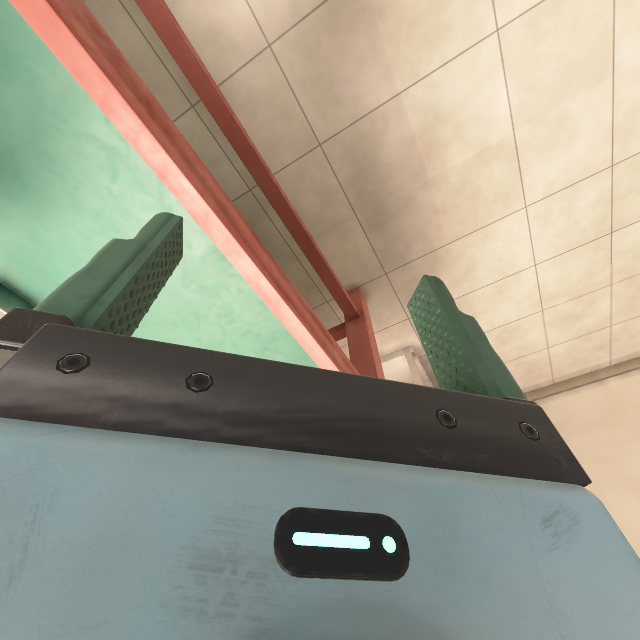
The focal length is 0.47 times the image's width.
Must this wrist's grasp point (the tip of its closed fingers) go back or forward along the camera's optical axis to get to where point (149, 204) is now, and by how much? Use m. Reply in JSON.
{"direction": "forward", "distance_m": 0.240}

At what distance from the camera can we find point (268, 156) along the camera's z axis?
1131mm

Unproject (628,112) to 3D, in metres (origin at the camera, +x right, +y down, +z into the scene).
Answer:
(1.037, -0.698, 1.075)

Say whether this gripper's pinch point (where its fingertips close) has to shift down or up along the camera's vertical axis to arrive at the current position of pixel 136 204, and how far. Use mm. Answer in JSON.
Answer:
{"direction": "up", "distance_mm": 115}

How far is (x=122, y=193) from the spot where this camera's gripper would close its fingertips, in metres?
0.349

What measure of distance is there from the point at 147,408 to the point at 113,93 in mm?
404

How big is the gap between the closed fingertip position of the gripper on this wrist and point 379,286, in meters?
1.371

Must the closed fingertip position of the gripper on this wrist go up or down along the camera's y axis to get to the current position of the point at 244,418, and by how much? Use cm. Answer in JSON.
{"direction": "down", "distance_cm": 4.3}

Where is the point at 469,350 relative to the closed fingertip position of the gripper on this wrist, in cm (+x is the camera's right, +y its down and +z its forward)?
(5.9, 3.6, -3.7)

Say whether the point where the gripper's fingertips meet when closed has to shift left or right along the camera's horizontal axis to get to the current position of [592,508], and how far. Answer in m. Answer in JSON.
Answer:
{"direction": "right", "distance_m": 0.056}

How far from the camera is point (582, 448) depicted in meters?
1.690

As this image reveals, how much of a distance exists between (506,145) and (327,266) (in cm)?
75.9

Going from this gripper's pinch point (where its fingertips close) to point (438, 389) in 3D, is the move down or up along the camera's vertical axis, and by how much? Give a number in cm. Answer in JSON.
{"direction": "down", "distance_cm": 4.2}

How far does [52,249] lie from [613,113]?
160.8 centimetres

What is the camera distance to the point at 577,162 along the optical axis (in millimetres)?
1170

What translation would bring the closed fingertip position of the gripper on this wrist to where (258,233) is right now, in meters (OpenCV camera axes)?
(-0.245, -0.328, 1.158)

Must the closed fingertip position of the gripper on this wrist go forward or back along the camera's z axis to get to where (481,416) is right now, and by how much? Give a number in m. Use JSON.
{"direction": "back", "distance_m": 0.080}

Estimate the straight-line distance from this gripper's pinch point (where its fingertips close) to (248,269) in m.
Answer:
0.317

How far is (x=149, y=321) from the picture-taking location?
0.503 m

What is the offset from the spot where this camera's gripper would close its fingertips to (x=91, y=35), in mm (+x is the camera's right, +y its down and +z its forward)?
(-221, -258, 168)
